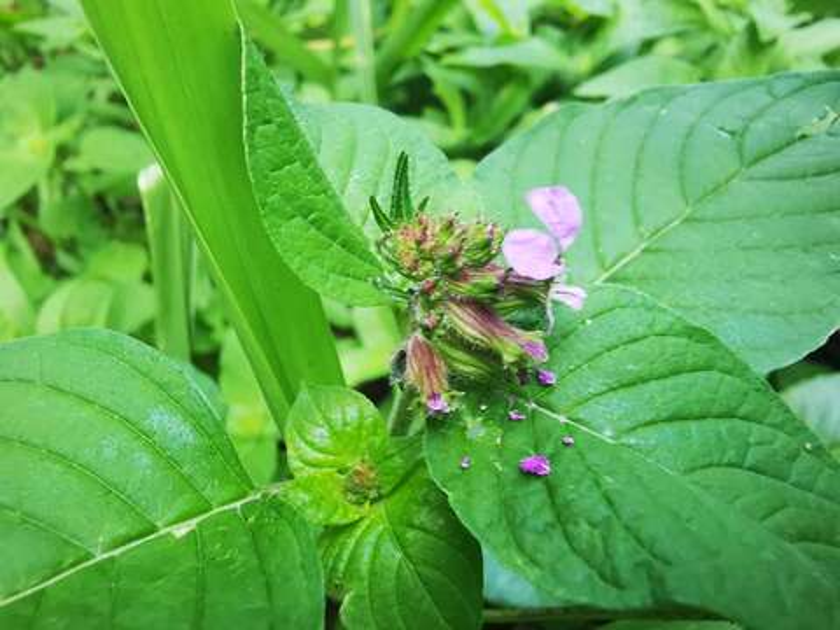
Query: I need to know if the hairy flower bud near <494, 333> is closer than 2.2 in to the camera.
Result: no
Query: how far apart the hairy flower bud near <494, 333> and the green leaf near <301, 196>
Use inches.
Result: 0.8
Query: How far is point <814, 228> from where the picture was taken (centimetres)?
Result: 13.3
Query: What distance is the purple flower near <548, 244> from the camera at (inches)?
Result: 4.4
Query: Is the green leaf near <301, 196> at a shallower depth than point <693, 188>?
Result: yes
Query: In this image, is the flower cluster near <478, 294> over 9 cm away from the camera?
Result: yes
